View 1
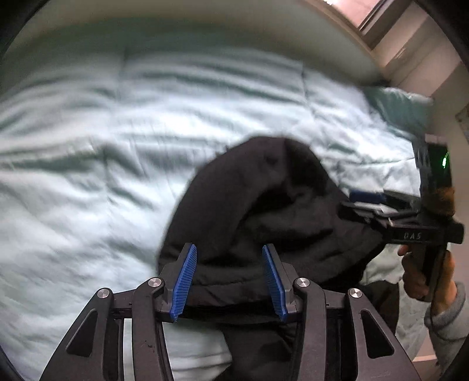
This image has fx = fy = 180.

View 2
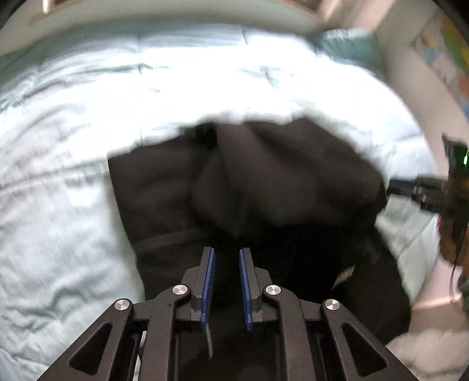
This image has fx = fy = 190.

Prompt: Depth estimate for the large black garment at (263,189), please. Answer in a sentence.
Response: Looking through the camera, the large black garment at (263,189) is about 6.5 inches away.

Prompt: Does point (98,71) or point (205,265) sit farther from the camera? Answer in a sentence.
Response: Of point (98,71) and point (205,265), the one with the larger depth is point (98,71).

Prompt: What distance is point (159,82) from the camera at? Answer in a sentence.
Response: Relative to the camera, point (159,82) sits at a depth of 14.1 inches.

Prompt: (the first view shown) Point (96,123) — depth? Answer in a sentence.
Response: Seen from the camera, point (96,123) lies at a depth of 5.9 inches.

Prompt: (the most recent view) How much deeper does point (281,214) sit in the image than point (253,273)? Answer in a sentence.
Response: The distance from the camera to point (281,214) exceeds that to point (253,273) by 2.8 inches.

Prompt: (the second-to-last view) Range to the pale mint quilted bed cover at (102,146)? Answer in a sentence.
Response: Looking through the camera, the pale mint quilted bed cover at (102,146) is about 5.8 inches away.

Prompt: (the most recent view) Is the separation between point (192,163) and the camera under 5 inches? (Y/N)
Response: N.

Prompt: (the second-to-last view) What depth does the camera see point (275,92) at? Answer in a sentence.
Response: The range from the camera to point (275,92) is 11.3 inches.

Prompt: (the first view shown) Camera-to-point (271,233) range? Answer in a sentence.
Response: Point (271,233) lies at roughly 7.1 inches from the camera.

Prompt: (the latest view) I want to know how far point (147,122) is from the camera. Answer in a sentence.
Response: Seen from the camera, point (147,122) lies at a depth of 11.9 inches.

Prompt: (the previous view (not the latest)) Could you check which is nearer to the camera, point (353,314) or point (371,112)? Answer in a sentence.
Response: Point (353,314) and point (371,112) differ in depth, and the closer of them is point (353,314).

